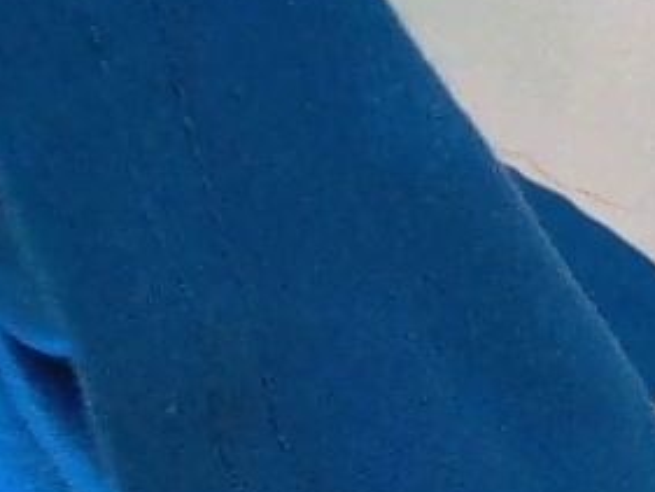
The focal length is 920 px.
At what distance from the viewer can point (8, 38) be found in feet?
0.204

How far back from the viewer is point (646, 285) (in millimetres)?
420

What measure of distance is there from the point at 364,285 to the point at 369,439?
0.55 inches

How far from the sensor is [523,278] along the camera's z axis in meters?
0.095

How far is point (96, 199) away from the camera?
66 mm

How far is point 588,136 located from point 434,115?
413 millimetres

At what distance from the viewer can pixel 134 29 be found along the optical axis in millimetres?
68

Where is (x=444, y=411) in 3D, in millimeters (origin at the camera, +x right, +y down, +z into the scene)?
(11, 16, 87)

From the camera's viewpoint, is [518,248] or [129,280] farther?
[518,248]

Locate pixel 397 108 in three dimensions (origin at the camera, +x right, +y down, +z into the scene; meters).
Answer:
(0.006, -0.012, 0.085)

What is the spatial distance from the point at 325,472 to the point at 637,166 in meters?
0.422

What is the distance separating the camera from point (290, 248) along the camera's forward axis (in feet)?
0.254

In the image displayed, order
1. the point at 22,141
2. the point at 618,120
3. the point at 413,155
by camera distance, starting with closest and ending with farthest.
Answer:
the point at 22,141 → the point at 413,155 → the point at 618,120

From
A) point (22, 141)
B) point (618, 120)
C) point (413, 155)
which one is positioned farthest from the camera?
point (618, 120)

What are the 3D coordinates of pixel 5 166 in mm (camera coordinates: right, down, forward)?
(-22, -5, 62)

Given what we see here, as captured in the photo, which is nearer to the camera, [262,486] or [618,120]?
[262,486]

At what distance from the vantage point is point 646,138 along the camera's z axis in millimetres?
475

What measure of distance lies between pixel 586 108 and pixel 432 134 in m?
0.428

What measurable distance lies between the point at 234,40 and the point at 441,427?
40 mm

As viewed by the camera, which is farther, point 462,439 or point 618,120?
point 618,120

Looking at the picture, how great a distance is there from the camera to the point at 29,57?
0.063 meters

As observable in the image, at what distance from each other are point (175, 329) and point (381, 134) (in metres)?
0.027

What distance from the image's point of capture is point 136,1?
0.068 meters
